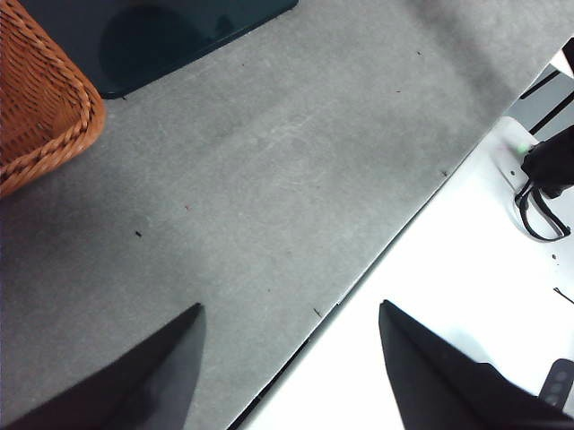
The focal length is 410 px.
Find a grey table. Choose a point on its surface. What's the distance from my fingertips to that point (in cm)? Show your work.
Where the fingertips would meet: at (297, 313), depth ≈ 12.3 cm
Grey table: at (269, 179), depth ≈ 37.2 cm
Ahead = object depth - fingertip depth = 37.2 - 12.3 = 24.9 cm
Right of the fingertips ≈ -2.3 cm
Down from the fingertips ≈ -6.3 cm
Distance = √(ahead² + right² + down²) = √(24.9² + (-2.3)² + (-6.3)²) = 25.8 cm
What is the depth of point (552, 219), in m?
0.48
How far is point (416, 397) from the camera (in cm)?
9.4
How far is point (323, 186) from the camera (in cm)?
38.9
